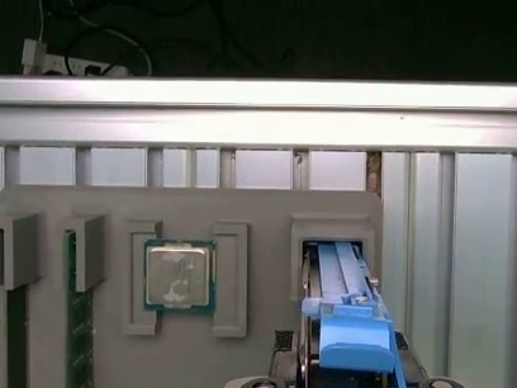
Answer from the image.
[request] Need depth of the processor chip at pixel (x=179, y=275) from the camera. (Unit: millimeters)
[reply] 257 mm
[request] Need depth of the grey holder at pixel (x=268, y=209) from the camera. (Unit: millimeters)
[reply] 267 mm
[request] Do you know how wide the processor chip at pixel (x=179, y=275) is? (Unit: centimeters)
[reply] 3.7 cm
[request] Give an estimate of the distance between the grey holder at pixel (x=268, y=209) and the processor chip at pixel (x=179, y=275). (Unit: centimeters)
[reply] 5.6 cm
